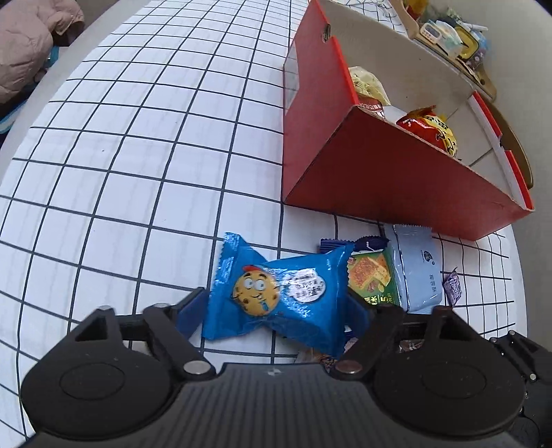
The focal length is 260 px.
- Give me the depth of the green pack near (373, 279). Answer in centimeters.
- approximately 16.6 cm
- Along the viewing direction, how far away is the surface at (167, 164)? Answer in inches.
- approximately 7.4 in
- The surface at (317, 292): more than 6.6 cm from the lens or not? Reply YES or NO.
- YES
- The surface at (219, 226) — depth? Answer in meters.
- approximately 0.183 m
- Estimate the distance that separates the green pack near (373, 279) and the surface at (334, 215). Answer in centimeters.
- approximately 6.9 cm
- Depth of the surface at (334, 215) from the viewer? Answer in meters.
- approximately 0.214 m
